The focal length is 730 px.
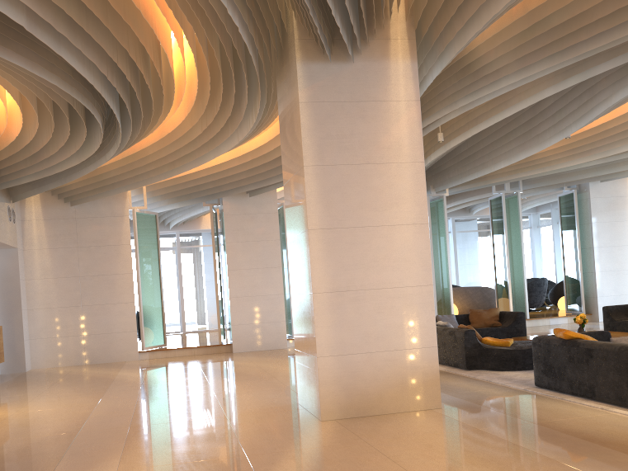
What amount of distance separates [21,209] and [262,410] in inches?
404

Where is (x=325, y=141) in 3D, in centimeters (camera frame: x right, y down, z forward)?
(11, -92, 729)

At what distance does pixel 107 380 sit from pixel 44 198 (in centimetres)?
561

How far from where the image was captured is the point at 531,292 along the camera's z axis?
70.8 ft

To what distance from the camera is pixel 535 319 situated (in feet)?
59.8

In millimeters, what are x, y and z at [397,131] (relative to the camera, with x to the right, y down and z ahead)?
(839, -1041, 7443)

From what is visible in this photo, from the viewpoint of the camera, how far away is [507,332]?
46.0 ft

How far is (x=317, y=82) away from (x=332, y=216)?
1324 mm

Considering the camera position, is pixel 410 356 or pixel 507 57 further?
pixel 507 57

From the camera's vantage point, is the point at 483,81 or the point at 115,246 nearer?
the point at 483,81

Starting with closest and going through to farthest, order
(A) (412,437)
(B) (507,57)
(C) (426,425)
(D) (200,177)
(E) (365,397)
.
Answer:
(A) (412,437), (C) (426,425), (E) (365,397), (B) (507,57), (D) (200,177)

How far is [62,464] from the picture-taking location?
588cm

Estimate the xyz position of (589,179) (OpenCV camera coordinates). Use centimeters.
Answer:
(688, -139, 1835)

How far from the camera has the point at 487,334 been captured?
45.7 ft

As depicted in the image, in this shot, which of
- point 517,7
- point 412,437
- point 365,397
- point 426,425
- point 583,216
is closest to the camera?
point 412,437

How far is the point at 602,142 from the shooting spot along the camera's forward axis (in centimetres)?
1408

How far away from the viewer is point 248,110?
32.7 ft

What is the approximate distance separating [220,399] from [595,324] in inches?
454

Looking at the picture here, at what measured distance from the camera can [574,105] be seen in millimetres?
10862

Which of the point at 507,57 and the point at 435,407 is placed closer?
the point at 435,407

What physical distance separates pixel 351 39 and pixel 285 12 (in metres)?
0.82

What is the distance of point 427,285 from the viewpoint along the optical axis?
24.2 feet

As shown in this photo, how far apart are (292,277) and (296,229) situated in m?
0.67
